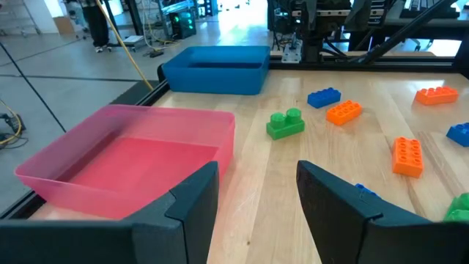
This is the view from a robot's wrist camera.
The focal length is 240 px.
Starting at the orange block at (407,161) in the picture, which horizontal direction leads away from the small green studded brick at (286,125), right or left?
Right.

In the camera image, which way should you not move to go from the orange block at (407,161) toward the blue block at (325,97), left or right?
Right.

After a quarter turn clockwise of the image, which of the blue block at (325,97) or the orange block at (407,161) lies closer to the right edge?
The blue block.

